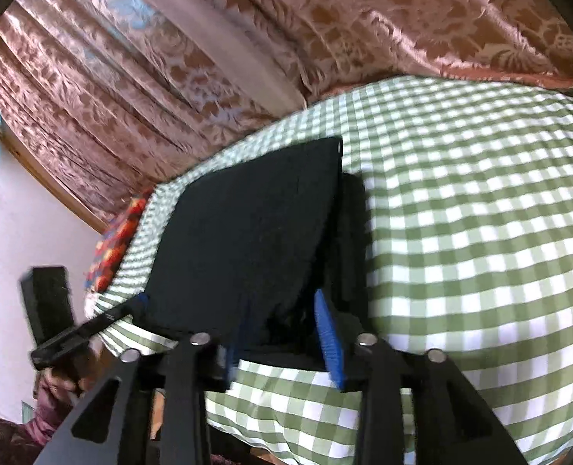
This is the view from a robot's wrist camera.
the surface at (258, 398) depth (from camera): 187 millimeters
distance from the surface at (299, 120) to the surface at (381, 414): 501 millimeters
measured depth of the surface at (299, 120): 458 millimeters
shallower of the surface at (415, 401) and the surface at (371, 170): the surface at (415, 401)
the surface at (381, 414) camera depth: 44 millimeters
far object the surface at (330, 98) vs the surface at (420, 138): the surface at (330, 98)
